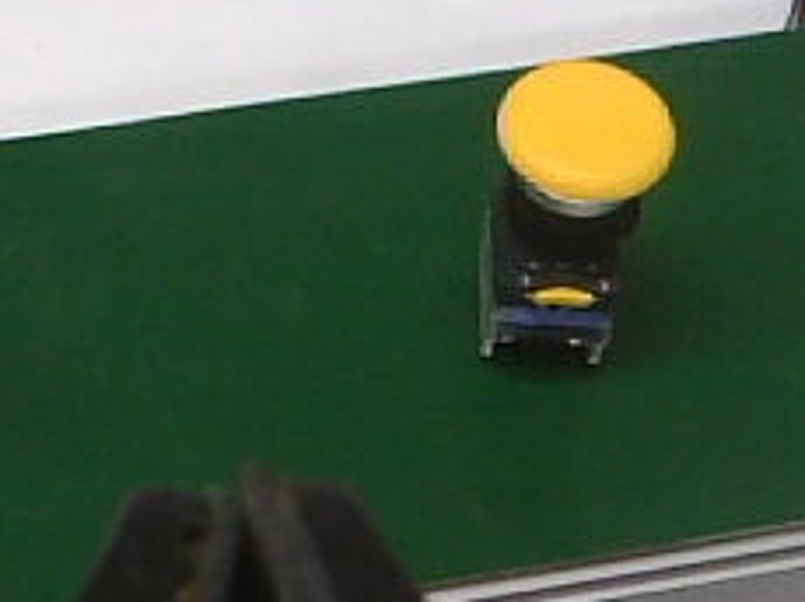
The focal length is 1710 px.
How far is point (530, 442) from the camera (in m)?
0.408
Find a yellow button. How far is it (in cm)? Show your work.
Pixel: (586, 127)
Edges: (498, 131), (673, 131)
Apparent size = 673 - 498 = 175 px
Physical size ≈ 3.7 cm
Distance from the camera = focal length × physical size / apparent size = 1710 × 3.7 / 175 = 36.2 cm
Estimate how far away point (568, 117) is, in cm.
37.3
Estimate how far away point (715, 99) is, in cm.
47.1
